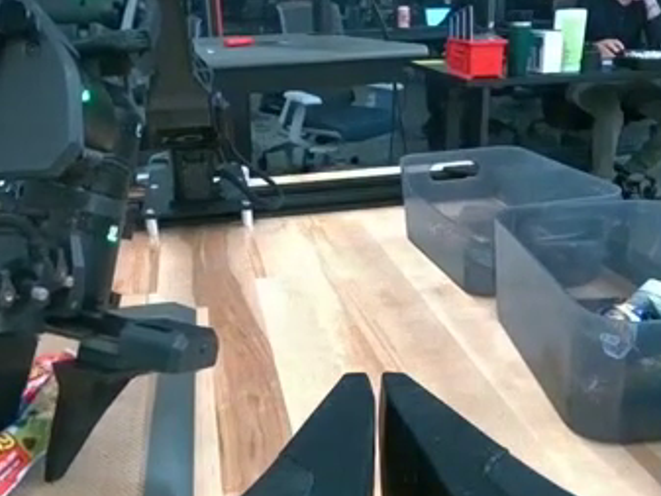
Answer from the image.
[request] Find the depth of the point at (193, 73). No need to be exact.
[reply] ~25 in
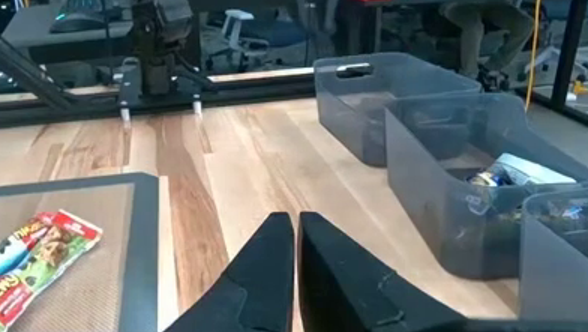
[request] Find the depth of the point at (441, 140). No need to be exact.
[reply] ~22 in
